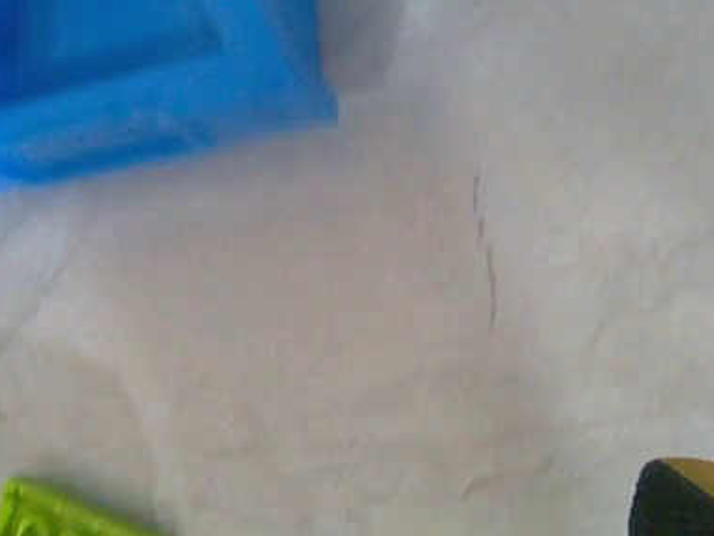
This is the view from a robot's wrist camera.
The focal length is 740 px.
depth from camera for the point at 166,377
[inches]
About 9.6 inches.

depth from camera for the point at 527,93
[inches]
About 8.5 inches.

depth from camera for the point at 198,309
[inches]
About 9.6 inches.

